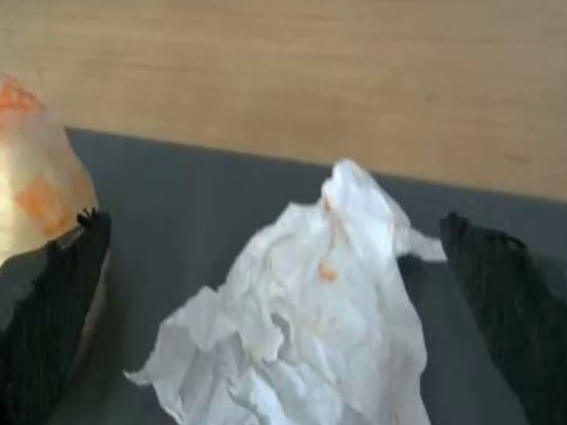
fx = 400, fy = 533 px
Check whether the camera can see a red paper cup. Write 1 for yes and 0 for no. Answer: 0
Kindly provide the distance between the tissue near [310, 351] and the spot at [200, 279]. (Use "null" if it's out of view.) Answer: It comes to 57 mm.
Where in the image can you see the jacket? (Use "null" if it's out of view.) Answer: null
